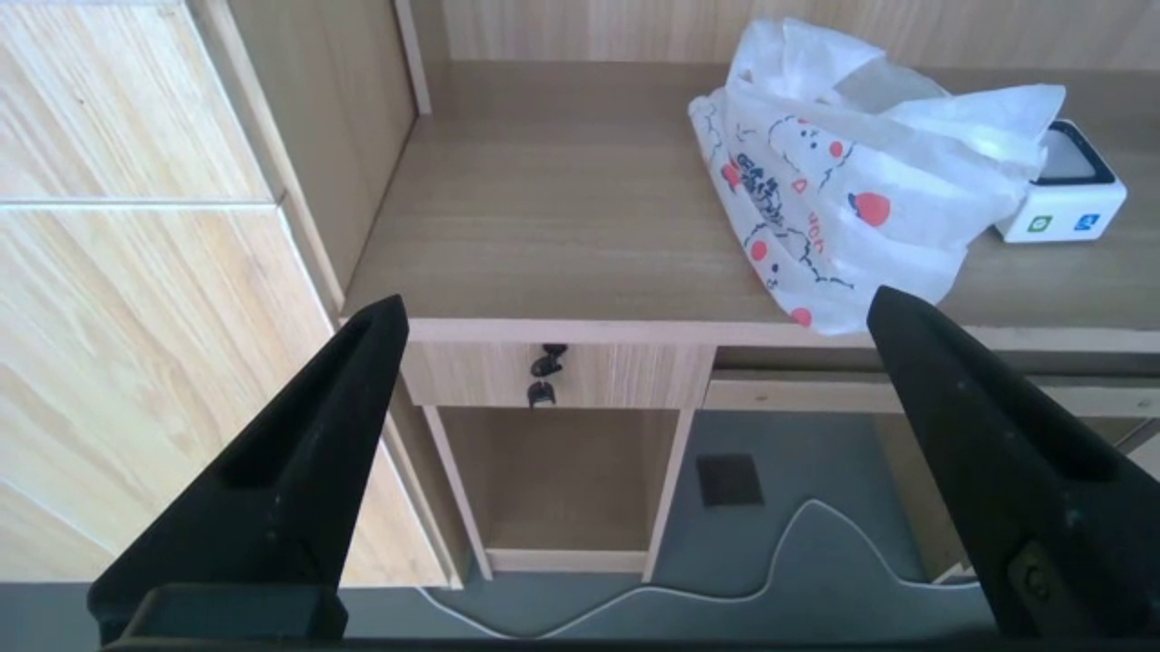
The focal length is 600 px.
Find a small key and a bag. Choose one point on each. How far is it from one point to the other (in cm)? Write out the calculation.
Small key: pixel (542, 372), depth ≈ 50.3 cm
Bag: pixel (834, 200), depth ≈ 41.1 cm
Offset in the image plane ≈ 24.2 cm
Depth offset = 50.3 − 41.1 = 9.2 cm
Total distance = √(offset in the image plane² + depth offset²) = √(24.2² + 9.2²) = 25.9 cm
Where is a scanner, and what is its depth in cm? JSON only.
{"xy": [1070, 182], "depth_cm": 51.0}
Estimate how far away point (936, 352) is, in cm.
10.6
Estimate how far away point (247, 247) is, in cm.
41.4
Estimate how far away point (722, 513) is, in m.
1.071
